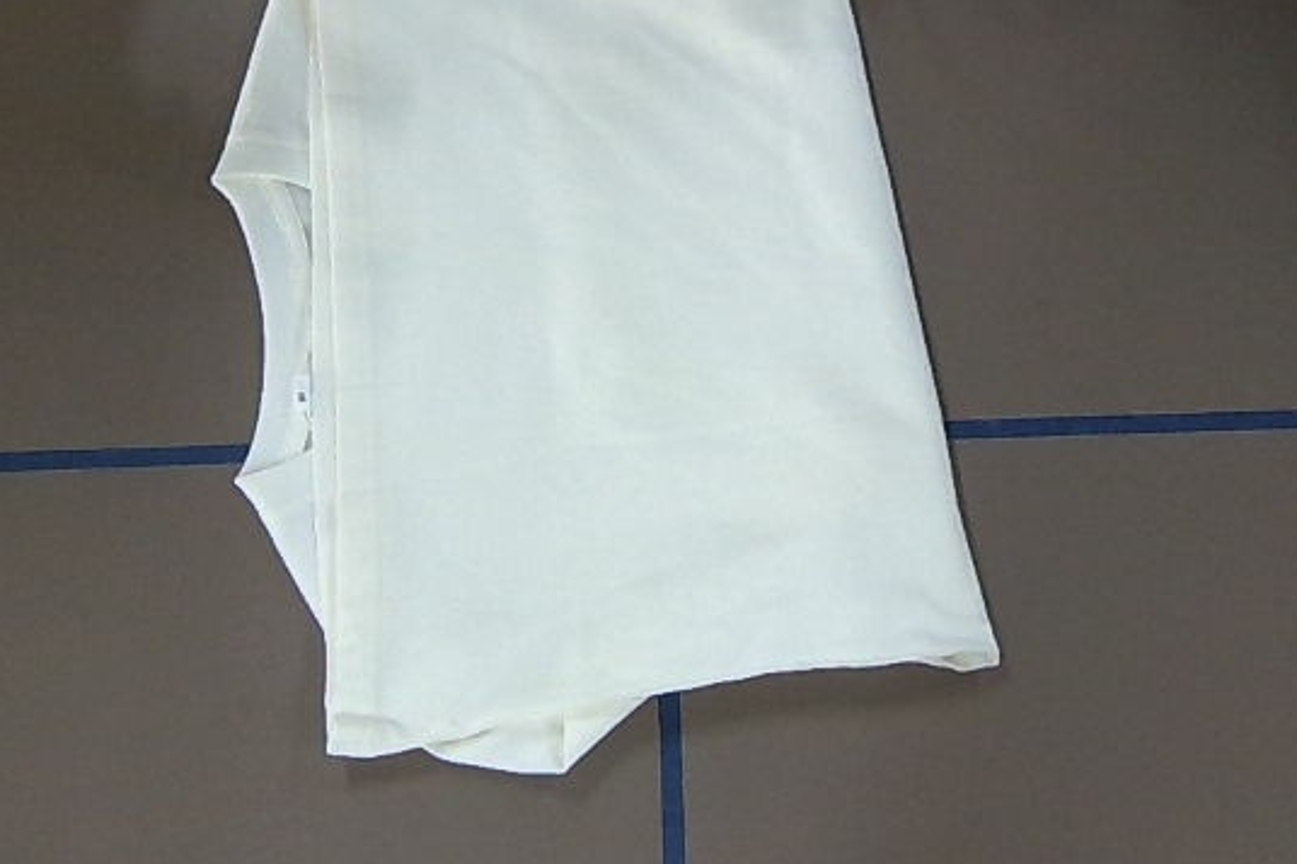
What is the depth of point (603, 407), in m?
0.830
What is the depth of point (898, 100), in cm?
91.9
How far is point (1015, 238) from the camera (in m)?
0.888
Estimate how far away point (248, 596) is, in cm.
79.1
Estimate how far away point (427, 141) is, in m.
0.890
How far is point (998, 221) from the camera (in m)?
0.890
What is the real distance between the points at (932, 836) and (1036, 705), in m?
0.078
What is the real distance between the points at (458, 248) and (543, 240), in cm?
4.4
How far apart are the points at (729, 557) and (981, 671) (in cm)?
13.1
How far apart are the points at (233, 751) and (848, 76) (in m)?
0.455
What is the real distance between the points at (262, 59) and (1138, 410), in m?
0.498
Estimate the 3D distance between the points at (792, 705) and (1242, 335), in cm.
30.3
